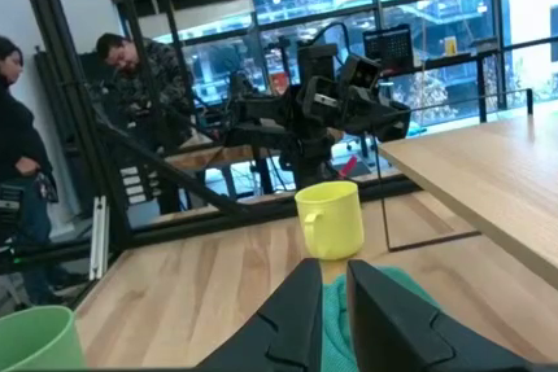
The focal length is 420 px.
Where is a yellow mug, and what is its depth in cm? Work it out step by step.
Position in the image: (328, 211)
Endpoints: (301, 227), (360, 214)
Size in the image = √((360 − 301)² + (227 − 214)²) = 60 px
Real size ≈ 8.1 cm
Depth = focal length × real size / size in the image = 420 × 8.1 / 60 = 56.7 cm
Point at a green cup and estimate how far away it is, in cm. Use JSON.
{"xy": [24, 342], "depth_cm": 29.6}
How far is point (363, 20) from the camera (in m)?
4.290
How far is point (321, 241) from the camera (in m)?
0.557
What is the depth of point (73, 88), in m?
0.687
